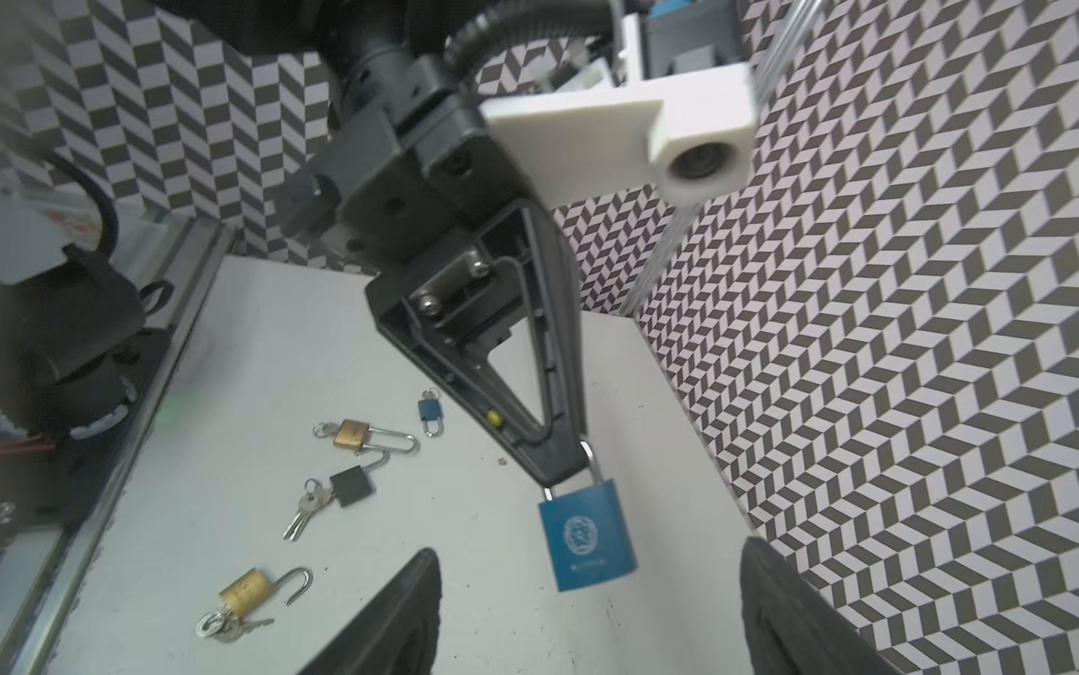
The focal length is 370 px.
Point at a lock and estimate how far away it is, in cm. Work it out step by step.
Location: (590, 544)
Edges: (543, 524), (619, 503)
Size in the image = sqrt((619 - 543)^2 + (524 - 503)^2) = 79 px
Actual size ≈ 2.4 cm
Distance from the camera = focal length * actual size / size in the image = 370 * 2.4 / 79 = 11.2 cm
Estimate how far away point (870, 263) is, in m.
0.511
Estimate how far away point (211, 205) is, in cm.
52.1
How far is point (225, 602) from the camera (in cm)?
29.4
